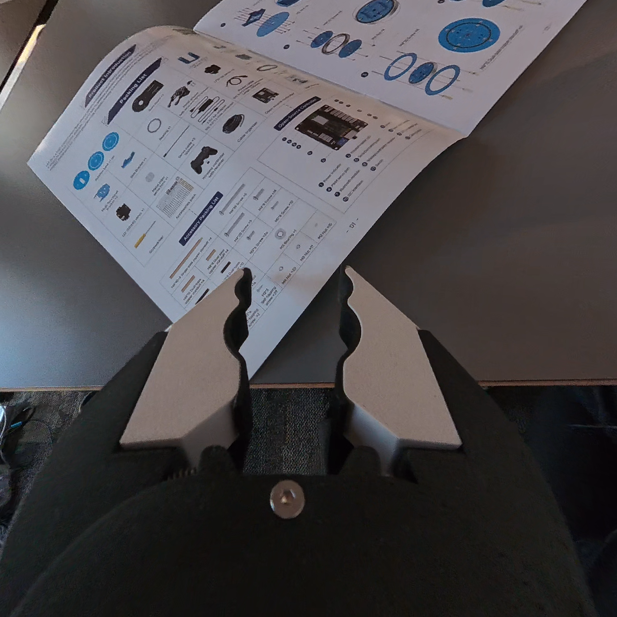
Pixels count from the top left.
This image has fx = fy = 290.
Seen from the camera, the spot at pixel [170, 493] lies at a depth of 2.0 inches.
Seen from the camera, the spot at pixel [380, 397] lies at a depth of 2.9 inches.
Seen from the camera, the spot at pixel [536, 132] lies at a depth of 6.7 inches.
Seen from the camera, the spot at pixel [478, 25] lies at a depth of 8.1 inches.
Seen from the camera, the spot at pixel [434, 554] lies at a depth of 1.8 inches.
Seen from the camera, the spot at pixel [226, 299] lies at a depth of 4.2 inches.
